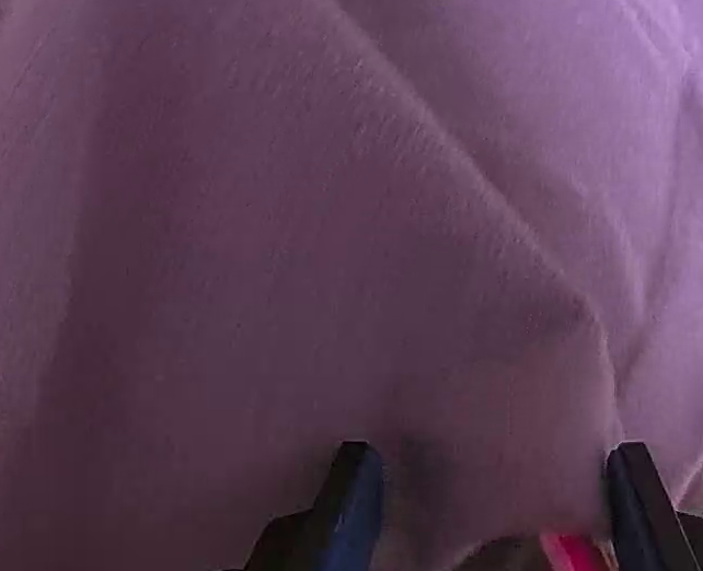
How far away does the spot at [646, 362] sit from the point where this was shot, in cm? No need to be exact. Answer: 18 cm from the camera.
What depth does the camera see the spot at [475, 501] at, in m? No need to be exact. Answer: 0.13 m.
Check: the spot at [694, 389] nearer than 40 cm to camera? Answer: Yes
